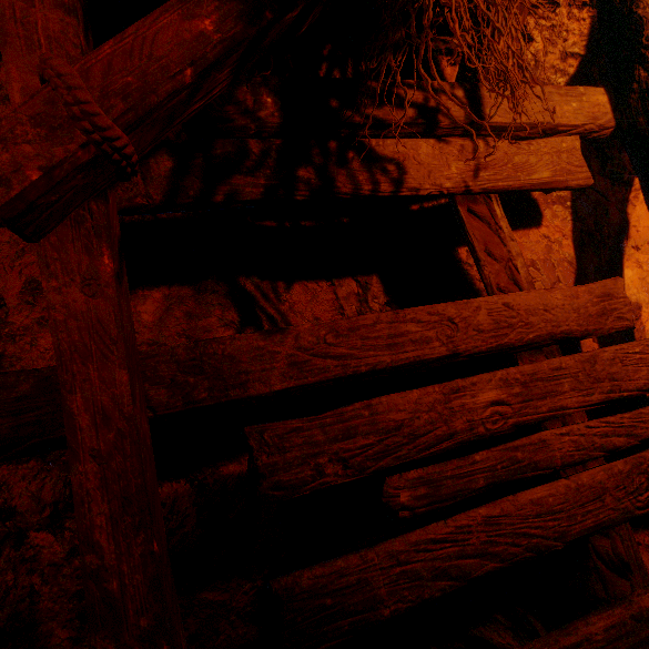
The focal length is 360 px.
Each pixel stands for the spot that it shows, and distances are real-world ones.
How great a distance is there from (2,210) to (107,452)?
0.60 m

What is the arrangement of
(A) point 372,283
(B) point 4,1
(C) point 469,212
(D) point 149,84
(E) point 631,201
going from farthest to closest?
(E) point 631,201
(A) point 372,283
(C) point 469,212
(B) point 4,1
(D) point 149,84

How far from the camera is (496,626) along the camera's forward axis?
1754 mm

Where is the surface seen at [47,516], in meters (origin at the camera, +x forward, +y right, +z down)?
(1.28, -1.04, 0.72)

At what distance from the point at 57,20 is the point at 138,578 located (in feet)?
4.90

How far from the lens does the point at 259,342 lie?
1192mm

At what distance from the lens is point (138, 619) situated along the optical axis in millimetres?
818

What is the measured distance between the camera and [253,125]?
1.31 m

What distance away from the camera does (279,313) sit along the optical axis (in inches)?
65.2

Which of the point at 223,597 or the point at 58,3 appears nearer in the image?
the point at 58,3

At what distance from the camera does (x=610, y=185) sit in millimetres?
2101

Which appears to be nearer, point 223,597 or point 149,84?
point 149,84

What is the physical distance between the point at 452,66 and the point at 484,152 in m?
0.83

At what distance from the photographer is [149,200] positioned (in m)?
1.17

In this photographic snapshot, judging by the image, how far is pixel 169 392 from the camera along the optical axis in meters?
1.09

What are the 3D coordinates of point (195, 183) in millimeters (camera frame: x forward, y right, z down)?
(1220, -446, -484)

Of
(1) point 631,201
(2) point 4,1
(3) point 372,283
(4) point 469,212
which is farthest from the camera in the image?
(1) point 631,201

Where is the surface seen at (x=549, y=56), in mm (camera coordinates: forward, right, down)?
(1982, 1211, -1446)

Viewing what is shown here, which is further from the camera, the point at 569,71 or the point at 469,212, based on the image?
the point at 569,71

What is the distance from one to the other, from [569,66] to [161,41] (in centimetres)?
215

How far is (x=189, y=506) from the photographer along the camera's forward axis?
136cm

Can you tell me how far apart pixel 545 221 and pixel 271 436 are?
185 cm

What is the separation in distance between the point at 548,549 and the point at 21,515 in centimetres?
201
